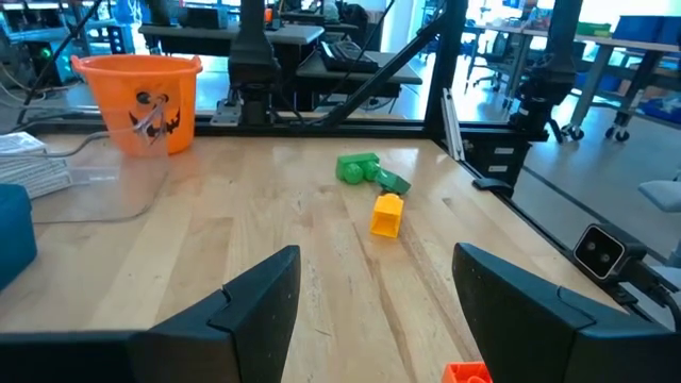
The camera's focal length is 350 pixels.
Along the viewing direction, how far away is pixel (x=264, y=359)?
approx. 0.07 meters
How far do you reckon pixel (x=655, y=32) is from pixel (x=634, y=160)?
approx. 1.32 meters
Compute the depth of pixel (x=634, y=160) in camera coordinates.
approx. 3.14 meters
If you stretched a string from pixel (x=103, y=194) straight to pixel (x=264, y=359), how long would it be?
approx. 0.45 meters
